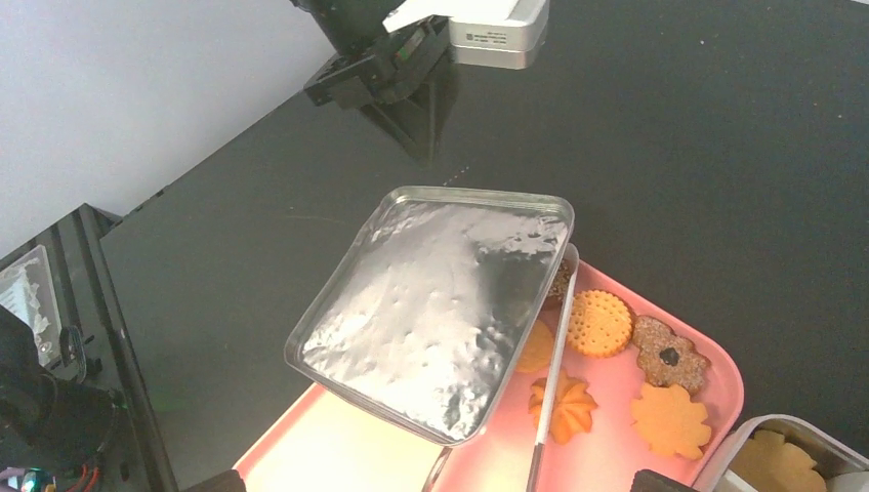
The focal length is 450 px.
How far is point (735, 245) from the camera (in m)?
0.317
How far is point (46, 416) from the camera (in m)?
0.303
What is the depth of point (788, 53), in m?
0.392
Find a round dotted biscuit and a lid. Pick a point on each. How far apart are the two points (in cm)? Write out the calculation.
Round dotted biscuit: pixel (602, 325), depth ≈ 30.0 cm
Lid: pixel (408, 335), depth ≈ 30.9 cm
Offset in the image plane ≈ 13.2 cm
Depth offset = 30.9 - 30.0 = 0.9 cm
Straight-line distance = sqrt(offset in the image plane^2 + depth offset^2) = sqrt(13.2^2 + 0.9^2) = 13.2 cm
